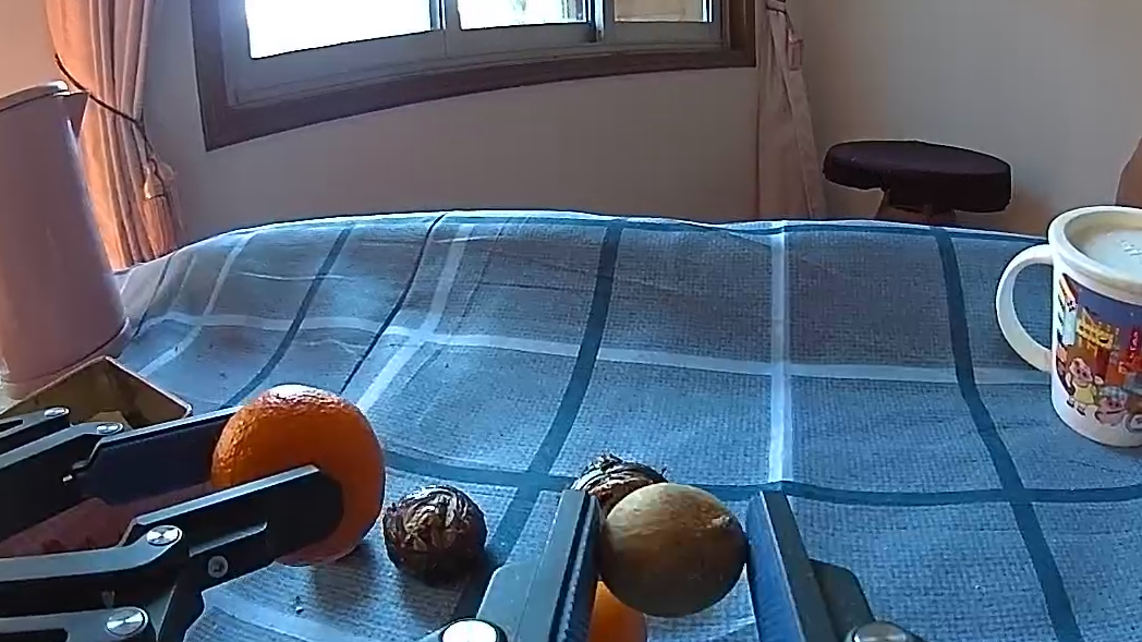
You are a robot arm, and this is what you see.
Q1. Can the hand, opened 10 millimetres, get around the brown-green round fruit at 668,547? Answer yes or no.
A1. No

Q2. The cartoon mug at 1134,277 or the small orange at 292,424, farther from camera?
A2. Of the cartoon mug at 1134,277 and the small orange at 292,424, the one with the larger depth is the cartoon mug.

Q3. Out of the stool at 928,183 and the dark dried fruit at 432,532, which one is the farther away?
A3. Looking at the stool at 928,183 and the dark dried fruit at 432,532, the one further back is the stool.

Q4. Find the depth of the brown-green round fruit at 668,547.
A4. The brown-green round fruit at 668,547 lies at roughly 111 millimetres from the camera.

